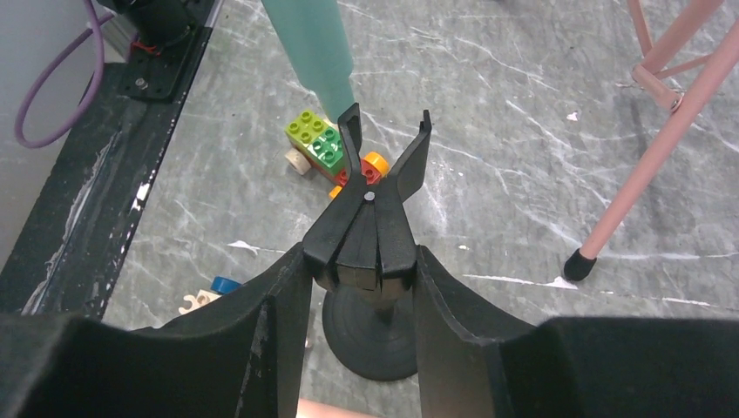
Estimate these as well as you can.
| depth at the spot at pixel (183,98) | 17.4in |
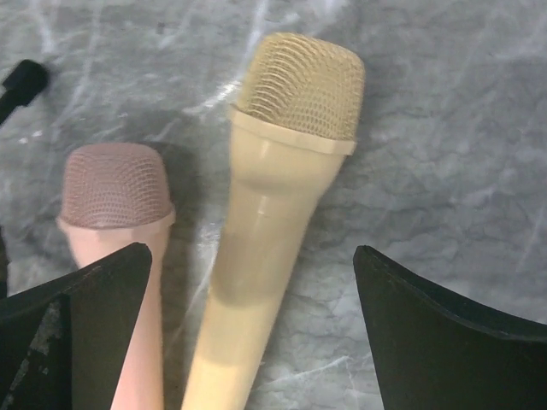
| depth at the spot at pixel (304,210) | 5.6in |
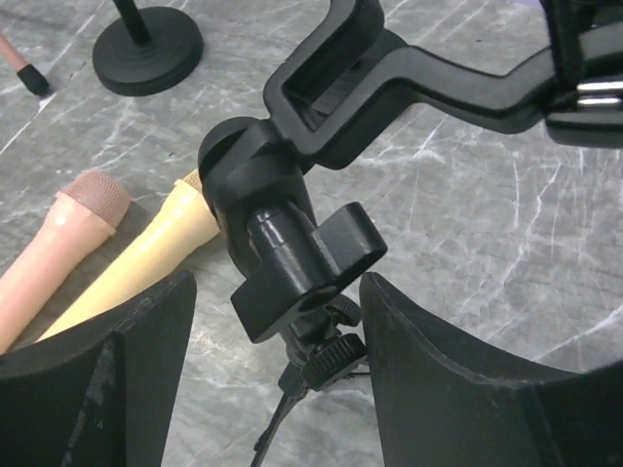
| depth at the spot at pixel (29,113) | 16.3in |
